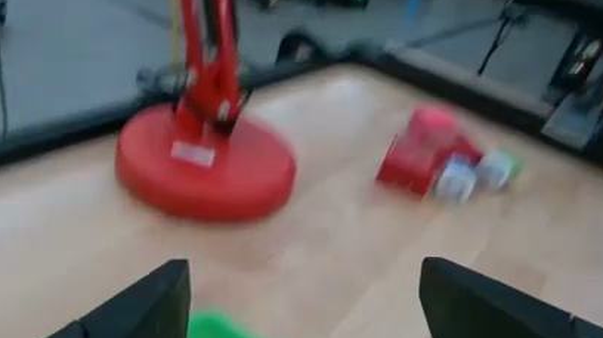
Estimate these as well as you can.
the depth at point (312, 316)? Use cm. 28.7 cm.
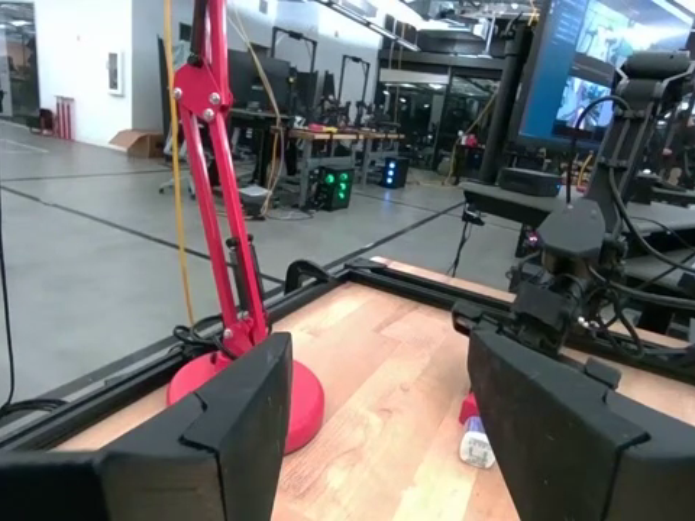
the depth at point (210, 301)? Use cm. 264.1 cm.
